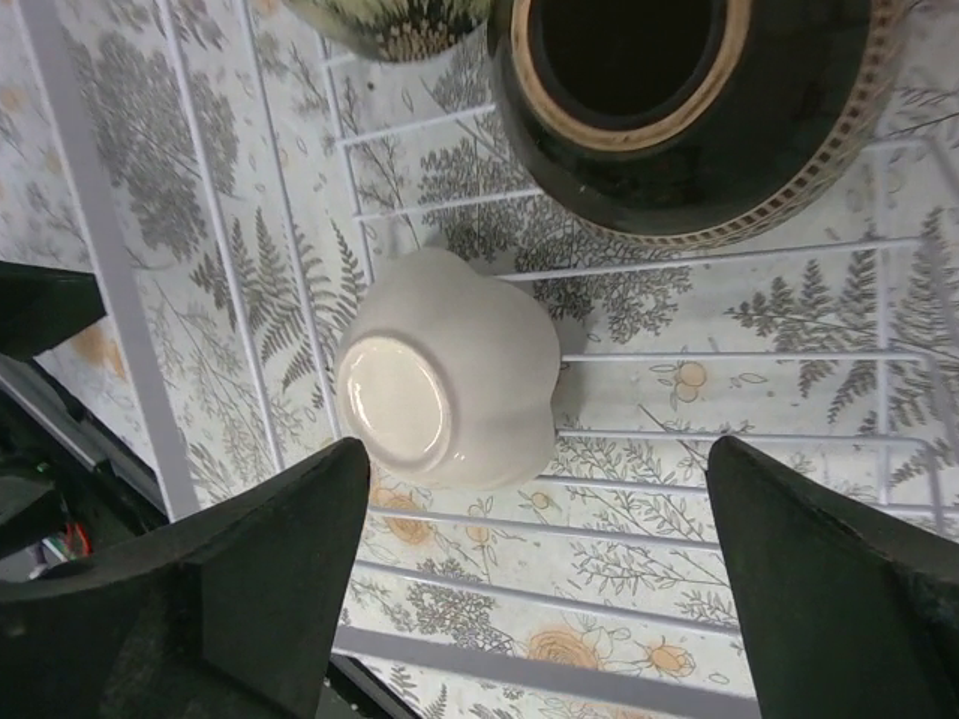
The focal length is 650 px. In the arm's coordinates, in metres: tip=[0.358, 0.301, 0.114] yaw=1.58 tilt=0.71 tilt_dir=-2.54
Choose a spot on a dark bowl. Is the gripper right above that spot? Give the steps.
Dark bowl: pixel (691, 108)
Spot straight below the gripper: (669, 336)
Offset right in the image ≈ 0.026 m
Offset up in the image ≈ 0.074 m
Image right, in the arm's axes = (cos(yaw), sin(yaw)) = (cos(1.58), sin(1.58)) = (-0.009, 1.000)
Image up, in the arm's axes = (-sin(yaw), cos(yaw)) = (-1.000, -0.009)
Move = offset right × image right + offset up × image up = 0.026 × (-0.009, 1.000) + 0.074 × (-1.000, -0.009) = (-0.074, 0.025) m
New position = tip + move = (0.358, 0.301) + (-0.074, 0.025) = (0.284, 0.326) m
Distance to move = √((-0.074)² + 0.025²) = 0.078 m
Lined up (within 0.02 m)? 0.078 ≥ 0.02, so no
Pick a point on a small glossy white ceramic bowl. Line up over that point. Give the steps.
Small glossy white ceramic bowl: pixel (448, 358)
Spot straight below the gripper: (669, 336)
Offset right in the image ≈ -0.058 m
Offset up in the image ≈ 0.001 m
Image right, in the arm's axes = (cos(yaw), sin(yaw)) = (cos(1.58), sin(1.58)) = (-0.009, 1.000)
Image up, in the arm's axes = (-sin(yaw), cos(yaw)) = (-1.000, -0.009)
Move = offset right × image right + offset up × image up = -0.058 × (-0.009, 1.000) + 0.001 × (-1.000, -0.009) = (0.000, -0.058) m
New position = tip + move = (0.358, 0.301) + (0.000, -0.058) = (0.358, 0.243) m
Distance to move = √(0.000² + (-0.058)²) = 0.058 m
Lined up already (within 0.02 m)? 0.058 ≥ 0.02, so no
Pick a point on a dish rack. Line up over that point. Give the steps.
Dish rack: pixel (603, 688)
Spot straight below the gripper: (669, 336)
Offset right in the image ≈ -0.023 m
Offset up in the image ≈ -0.176 m
Image right, in the arm's axes = (cos(yaw), sin(yaw)) = (cos(1.58), sin(1.58)) = (-0.009, 1.000)
Image up, in the arm's axes = (-sin(yaw), cos(yaw)) = (-1.000, -0.009)
Move = offset right × image right + offset up × image up = -0.023 × (-0.009, 1.000) + (-0.176) × (-1.000, -0.009) = (0.176, -0.021) m
New position = tip + move = (0.358, 0.301) + (0.176, -0.021) = (0.534, 0.280) m
Distance to move = √(0.176² + (-0.021)²) = 0.177 m
Lined up already (within 0.02 m)? 0.177 ≥ 0.02, so no
